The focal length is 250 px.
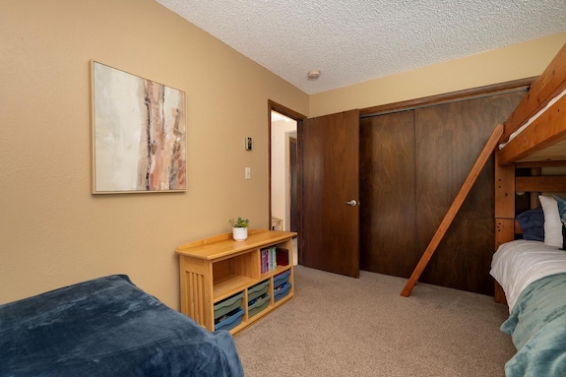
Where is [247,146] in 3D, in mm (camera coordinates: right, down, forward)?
(-359, -422, 2478)

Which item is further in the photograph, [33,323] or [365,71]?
[365,71]

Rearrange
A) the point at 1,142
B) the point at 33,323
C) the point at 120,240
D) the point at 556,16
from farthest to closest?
1. the point at 556,16
2. the point at 120,240
3. the point at 1,142
4. the point at 33,323

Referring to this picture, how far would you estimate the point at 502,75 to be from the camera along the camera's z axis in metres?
2.42

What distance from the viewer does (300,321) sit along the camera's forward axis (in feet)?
6.51

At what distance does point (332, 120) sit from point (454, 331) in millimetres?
2373

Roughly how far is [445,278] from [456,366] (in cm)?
146

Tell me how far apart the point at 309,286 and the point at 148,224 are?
1.78 m

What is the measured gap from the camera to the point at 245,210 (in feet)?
8.12

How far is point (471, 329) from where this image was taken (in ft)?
6.21

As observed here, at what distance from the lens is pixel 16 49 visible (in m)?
1.14

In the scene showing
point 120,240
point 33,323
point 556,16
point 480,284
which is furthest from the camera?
point 480,284

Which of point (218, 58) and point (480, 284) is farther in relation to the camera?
point (480, 284)

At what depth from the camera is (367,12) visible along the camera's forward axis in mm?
1876

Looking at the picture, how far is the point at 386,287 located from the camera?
2687 millimetres

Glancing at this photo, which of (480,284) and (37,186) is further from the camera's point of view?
(480,284)

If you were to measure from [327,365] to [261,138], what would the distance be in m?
2.04

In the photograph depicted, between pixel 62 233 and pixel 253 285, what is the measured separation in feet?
4.33

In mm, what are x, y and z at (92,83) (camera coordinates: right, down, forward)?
(-1084, -596, 1375)

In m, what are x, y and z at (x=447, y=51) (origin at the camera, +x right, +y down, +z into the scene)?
(1.58, -1.32, 2.47)

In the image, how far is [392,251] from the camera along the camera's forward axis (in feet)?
10.0

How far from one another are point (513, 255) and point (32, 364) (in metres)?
2.53

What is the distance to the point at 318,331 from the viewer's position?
6.05 ft
